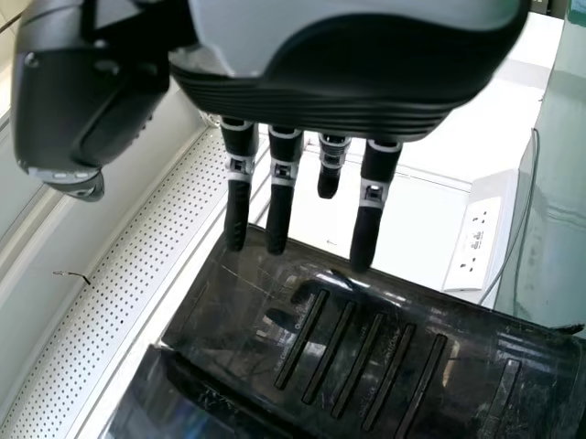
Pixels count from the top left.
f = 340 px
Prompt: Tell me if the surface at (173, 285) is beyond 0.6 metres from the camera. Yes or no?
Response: yes

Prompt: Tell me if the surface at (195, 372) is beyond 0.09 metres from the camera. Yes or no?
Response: yes

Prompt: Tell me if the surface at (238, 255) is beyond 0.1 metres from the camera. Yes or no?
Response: yes

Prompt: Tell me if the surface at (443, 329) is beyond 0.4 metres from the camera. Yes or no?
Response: no

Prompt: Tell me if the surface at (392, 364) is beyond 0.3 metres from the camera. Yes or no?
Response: no

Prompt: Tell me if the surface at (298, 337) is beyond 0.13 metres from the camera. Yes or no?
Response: yes

